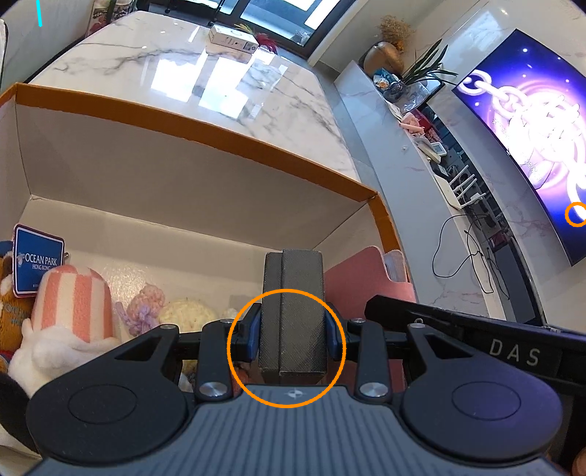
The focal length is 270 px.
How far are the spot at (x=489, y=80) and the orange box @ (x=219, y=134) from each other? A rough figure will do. 1.63m
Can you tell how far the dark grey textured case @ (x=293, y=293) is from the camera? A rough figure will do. 0.14m
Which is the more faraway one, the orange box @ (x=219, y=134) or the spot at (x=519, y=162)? the spot at (x=519, y=162)
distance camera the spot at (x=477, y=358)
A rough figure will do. 0.06m
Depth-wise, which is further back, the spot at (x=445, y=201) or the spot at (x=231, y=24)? the spot at (x=231, y=24)
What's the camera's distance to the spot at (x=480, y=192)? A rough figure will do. 1.13m
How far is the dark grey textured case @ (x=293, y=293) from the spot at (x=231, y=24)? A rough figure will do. 2.66m
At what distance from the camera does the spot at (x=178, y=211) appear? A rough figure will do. 0.21m
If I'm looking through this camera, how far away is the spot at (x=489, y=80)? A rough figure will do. 1.01m
